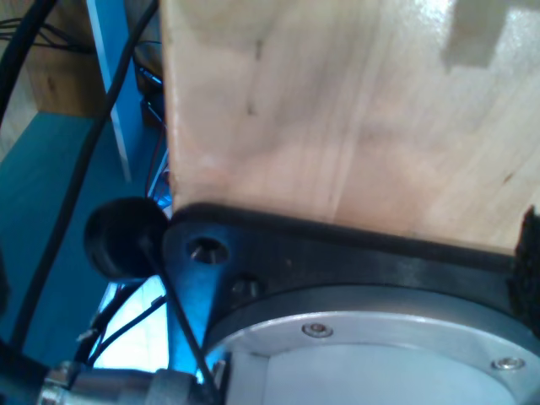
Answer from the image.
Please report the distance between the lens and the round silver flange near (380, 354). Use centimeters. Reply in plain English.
The z-distance from the camera to the round silver flange near (380, 354) is 13.9 cm.

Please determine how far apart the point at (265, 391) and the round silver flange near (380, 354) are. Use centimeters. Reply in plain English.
The segment joining the point at (265, 391) and the round silver flange near (380, 354) has a length of 3.4 cm.

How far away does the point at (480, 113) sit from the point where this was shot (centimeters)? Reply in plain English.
The range from the camera to the point at (480, 113) is 9.8 cm.

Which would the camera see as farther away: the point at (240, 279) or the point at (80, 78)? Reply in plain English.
In terms of distance to the camera, between the point at (240, 279) and the point at (80, 78) the larger belongs to the point at (80, 78).

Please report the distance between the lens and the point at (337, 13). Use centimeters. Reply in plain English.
The estimated depth of the point at (337, 13) from the camera is 8.9 cm.

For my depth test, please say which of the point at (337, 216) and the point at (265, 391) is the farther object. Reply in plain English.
Of the point at (337, 216) and the point at (265, 391), the more distant from the viewpoint is the point at (265, 391).

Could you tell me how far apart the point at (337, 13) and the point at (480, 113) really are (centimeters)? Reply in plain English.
The real-world distance between the point at (337, 13) and the point at (480, 113) is approximately 3.4 cm.

